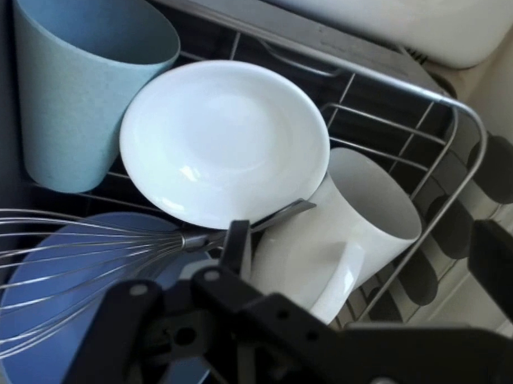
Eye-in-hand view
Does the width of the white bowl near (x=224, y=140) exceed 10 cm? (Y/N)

Y

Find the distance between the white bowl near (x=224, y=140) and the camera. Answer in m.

Close to 0.291 m.

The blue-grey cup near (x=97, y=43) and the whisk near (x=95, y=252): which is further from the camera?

I'd go with the whisk.

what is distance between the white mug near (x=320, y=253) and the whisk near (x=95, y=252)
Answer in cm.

I get 18.0 cm.

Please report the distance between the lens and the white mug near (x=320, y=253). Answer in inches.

It's roughly 11.8 in from the lens.

